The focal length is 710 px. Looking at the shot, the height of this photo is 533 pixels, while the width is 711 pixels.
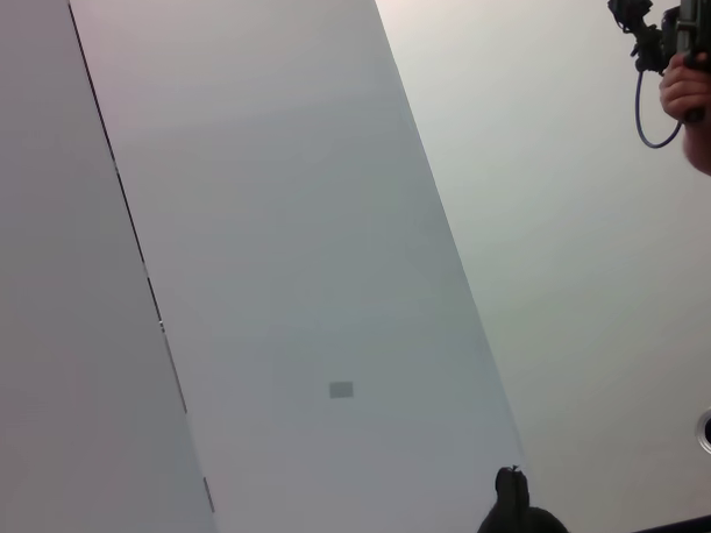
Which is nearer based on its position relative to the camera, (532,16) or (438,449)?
(438,449)

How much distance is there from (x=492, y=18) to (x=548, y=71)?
181 millimetres

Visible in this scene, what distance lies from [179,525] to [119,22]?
67.1cm

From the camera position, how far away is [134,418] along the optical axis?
2.707ft

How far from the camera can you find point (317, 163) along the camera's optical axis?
3.142 ft

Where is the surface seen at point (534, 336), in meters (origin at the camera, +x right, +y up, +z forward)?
(0.409, -0.161, 1.624)

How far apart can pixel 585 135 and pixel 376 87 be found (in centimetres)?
82.1

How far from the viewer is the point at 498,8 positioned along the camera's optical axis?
65.73 inches

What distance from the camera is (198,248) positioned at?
942mm

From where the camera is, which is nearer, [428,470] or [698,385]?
[428,470]

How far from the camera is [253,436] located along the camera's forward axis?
907 mm

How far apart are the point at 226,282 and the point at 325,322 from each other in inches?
5.58

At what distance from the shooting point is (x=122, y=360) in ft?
2.75

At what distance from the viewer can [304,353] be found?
921 millimetres

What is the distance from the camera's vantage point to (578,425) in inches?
65.29

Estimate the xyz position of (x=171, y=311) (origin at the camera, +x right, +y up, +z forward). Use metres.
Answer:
(-0.241, -0.059, 0.929)

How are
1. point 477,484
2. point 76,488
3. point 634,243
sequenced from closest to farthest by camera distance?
point 76,488 < point 477,484 < point 634,243

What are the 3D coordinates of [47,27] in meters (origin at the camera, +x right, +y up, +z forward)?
(-0.398, 0.309, 0.926)

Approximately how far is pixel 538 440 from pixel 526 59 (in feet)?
2.94

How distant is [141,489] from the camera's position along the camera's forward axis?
0.80 metres

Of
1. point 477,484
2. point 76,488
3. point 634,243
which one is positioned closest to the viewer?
point 76,488

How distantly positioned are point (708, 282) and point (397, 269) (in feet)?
3.21

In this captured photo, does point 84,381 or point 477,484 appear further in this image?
point 477,484
